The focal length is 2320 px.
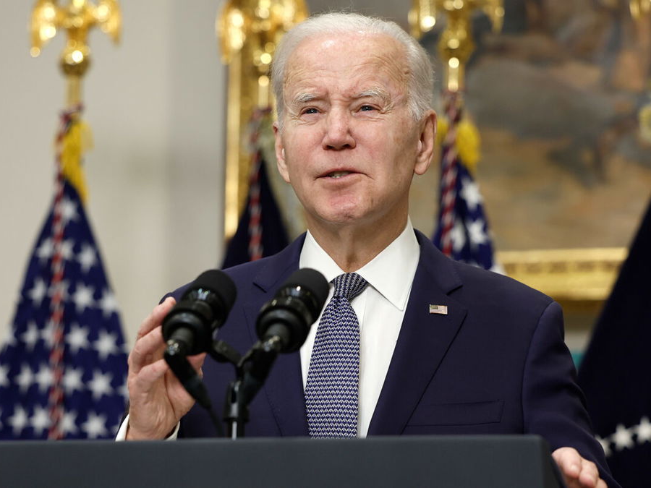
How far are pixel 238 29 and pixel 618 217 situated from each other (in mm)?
2107

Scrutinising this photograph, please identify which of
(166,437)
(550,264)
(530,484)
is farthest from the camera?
(550,264)

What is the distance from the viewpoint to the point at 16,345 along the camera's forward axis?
11.7m

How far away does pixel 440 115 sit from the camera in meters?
11.9

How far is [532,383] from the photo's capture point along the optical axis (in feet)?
16.3

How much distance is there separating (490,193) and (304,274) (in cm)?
811

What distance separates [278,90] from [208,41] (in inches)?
293

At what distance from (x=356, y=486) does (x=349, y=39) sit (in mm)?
2402

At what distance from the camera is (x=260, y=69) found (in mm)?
11472

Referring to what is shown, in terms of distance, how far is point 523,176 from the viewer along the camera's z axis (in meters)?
11.8

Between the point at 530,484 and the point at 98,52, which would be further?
the point at 98,52

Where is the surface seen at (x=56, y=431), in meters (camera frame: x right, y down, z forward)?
(-1.34, 0.93, 11.55)

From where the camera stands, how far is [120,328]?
1181 cm

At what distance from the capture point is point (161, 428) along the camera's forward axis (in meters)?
4.55

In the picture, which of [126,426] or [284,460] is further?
[126,426]

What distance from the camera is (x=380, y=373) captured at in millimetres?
5101

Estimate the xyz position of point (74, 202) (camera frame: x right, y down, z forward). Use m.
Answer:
(-1.30, -0.22, 11.99)

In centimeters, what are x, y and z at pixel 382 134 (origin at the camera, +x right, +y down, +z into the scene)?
(13, -25, 534)

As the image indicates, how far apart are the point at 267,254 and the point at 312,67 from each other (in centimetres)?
629

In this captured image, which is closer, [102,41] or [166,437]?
[166,437]

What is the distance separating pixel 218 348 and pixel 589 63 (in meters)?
8.13

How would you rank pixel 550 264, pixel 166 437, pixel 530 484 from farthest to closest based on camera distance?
pixel 550 264 > pixel 166 437 > pixel 530 484

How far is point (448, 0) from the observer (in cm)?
1093
